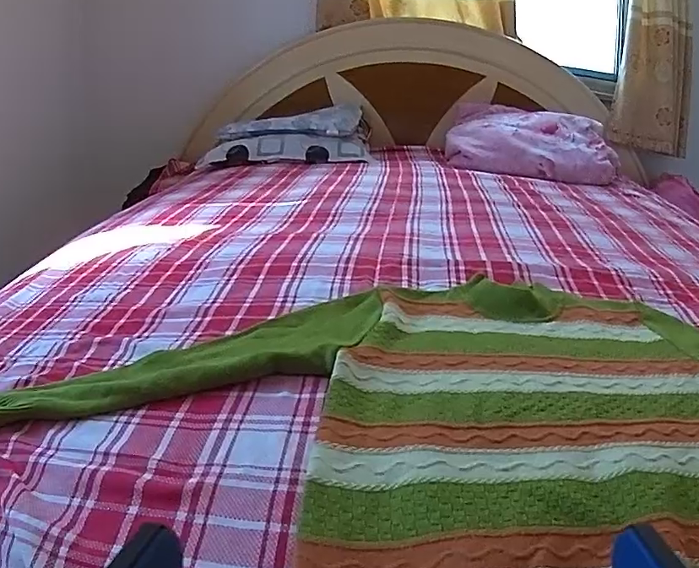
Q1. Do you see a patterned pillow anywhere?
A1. Yep.

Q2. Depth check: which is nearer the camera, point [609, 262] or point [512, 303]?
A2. point [512, 303]

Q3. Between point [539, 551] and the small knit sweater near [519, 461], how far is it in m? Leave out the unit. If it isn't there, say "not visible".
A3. 0.085

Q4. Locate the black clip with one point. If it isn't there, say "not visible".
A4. not visible

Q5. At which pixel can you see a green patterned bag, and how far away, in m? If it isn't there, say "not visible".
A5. not visible

